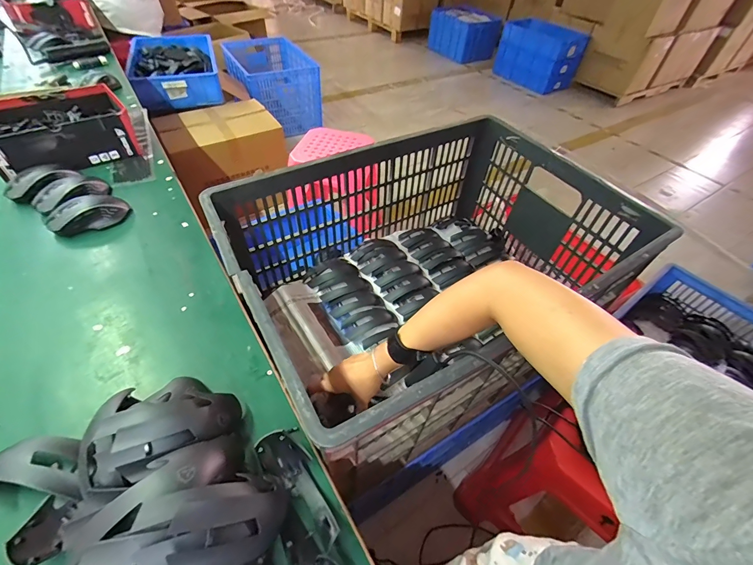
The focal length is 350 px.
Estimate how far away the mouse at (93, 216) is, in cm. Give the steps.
Edges: (44, 224), (129, 204)
Actual size ≈ 15.2 cm
Size in the image = √((129 - 44)² + (224 - 204)²) = 87 px
Distance = focal length · actual size / size in the image = 350 · 15.2 / 87 = 61.1 cm
